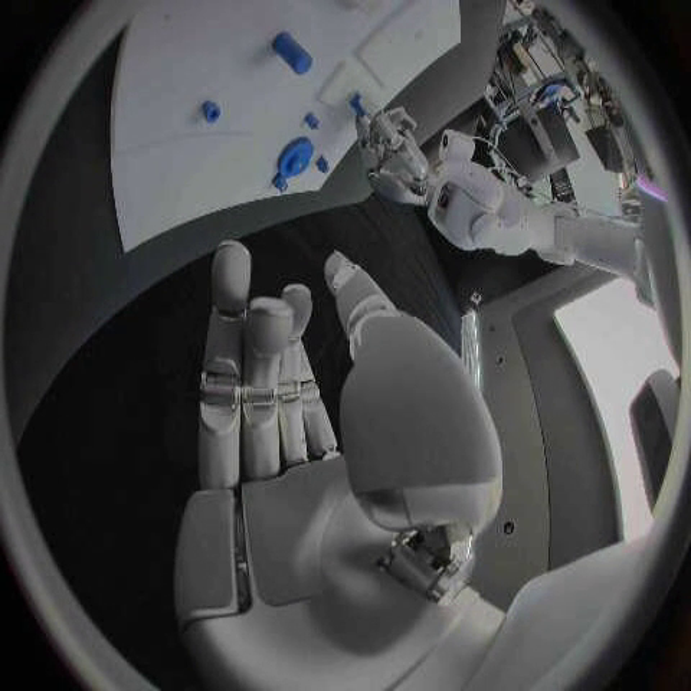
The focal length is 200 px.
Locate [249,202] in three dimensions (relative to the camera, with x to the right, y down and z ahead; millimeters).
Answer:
(-148, -188, 267)

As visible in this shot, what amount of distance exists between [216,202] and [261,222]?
0.153 metres

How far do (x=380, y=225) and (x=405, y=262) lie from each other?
33.5 cm

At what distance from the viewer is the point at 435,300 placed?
182.9 cm

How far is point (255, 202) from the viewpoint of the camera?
279 millimetres

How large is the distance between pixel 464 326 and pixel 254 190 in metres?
2.646

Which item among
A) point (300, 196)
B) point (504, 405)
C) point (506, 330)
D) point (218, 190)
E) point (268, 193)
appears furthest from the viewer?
point (506, 330)

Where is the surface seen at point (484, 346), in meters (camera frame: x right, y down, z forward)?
(1.618, 0.018, 1.812)

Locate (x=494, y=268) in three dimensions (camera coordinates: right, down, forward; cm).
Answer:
(199.9, -78.4, 195.9)

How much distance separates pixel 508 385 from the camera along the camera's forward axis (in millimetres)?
1341

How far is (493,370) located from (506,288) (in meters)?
1.141

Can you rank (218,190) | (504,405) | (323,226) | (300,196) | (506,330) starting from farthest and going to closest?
1. (506,330)
2. (504,405)
3. (323,226)
4. (300,196)
5. (218,190)

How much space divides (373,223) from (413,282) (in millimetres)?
535

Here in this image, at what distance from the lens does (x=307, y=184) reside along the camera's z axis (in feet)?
1.119

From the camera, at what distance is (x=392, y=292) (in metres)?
1.290

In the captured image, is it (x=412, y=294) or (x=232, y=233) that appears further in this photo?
(x=412, y=294)

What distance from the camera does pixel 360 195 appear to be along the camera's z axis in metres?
0.649

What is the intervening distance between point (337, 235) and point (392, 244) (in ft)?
2.107

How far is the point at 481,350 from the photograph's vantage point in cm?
180.7

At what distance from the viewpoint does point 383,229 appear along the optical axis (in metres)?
1.450

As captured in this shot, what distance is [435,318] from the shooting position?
5.610 ft

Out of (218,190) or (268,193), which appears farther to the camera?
(268,193)

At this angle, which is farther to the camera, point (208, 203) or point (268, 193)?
point (268, 193)
